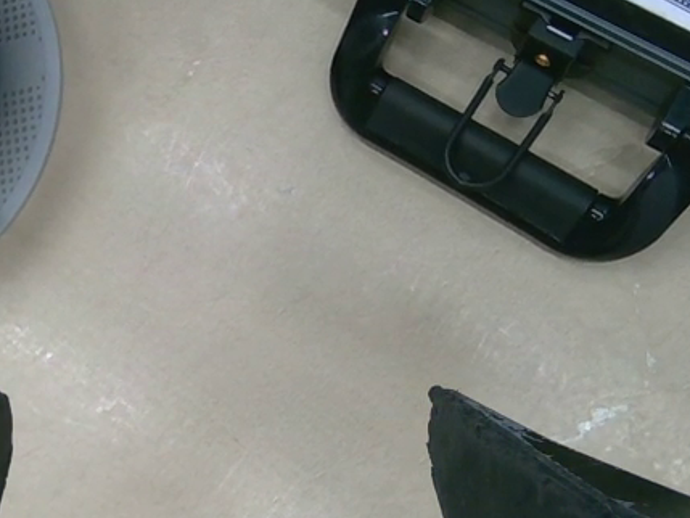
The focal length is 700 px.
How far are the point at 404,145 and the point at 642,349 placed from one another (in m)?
0.119

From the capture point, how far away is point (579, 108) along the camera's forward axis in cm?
29.3

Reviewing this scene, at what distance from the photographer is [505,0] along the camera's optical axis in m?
0.257

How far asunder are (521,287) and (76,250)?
0.634 feet

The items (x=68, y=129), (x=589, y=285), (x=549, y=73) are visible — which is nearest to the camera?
(x=549, y=73)

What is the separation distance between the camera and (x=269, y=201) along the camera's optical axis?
0.991 feet

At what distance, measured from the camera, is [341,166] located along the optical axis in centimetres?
30.1

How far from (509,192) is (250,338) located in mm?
119

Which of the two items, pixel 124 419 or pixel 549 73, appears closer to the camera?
pixel 549 73

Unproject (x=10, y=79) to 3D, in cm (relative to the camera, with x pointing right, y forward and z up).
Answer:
(-15.9, 31.4, 8.6)

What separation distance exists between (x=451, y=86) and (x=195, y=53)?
0.367 feet

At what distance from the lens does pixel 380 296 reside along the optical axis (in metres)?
0.295

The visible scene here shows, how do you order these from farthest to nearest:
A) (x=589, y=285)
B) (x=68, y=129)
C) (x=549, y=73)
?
(x=68, y=129) > (x=589, y=285) > (x=549, y=73)

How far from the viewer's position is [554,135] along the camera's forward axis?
0.292 metres

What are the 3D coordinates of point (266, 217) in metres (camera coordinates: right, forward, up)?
(-0.035, 0.302, 0.018)

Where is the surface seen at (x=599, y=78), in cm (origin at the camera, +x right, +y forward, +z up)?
(8.7, 26.5, 6.3)

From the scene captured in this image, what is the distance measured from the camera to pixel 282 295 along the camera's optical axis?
0.979 feet

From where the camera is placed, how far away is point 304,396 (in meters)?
0.294

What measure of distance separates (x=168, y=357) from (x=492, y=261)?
14.2 cm

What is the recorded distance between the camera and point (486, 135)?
27.4 centimetres

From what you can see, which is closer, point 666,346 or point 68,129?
point 666,346

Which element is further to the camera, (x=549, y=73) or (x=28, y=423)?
(x=28, y=423)

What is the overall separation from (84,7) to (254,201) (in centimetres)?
12.6
